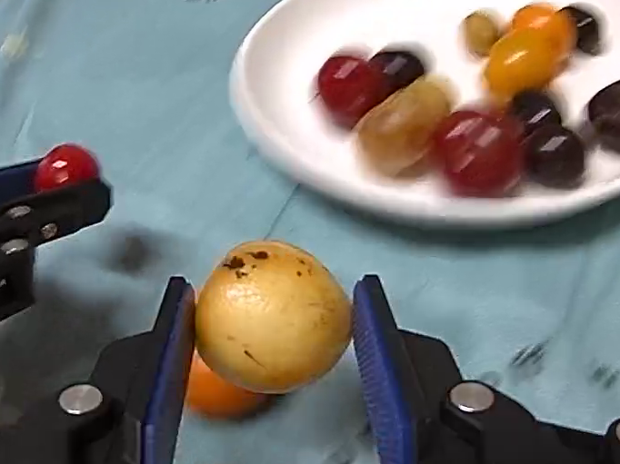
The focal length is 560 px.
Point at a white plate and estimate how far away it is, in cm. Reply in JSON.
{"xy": [286, 50], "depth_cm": 33.9}
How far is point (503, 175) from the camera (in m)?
0.21
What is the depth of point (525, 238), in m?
0.22
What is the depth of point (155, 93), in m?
0.36
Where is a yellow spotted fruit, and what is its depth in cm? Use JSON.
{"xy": [273, 318], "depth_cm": 11.2}
